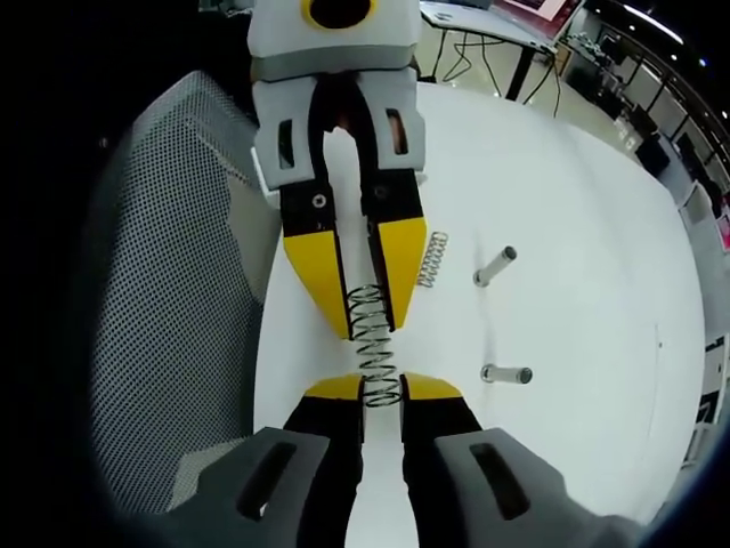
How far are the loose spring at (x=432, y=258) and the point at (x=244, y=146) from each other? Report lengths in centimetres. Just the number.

22.0

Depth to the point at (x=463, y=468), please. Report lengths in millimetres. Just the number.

41

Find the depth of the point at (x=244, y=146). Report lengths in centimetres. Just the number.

20.0

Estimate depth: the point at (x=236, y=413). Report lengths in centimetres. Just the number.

17.9

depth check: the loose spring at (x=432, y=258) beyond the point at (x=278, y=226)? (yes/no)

No.

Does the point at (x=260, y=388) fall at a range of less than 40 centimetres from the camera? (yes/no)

Yes.

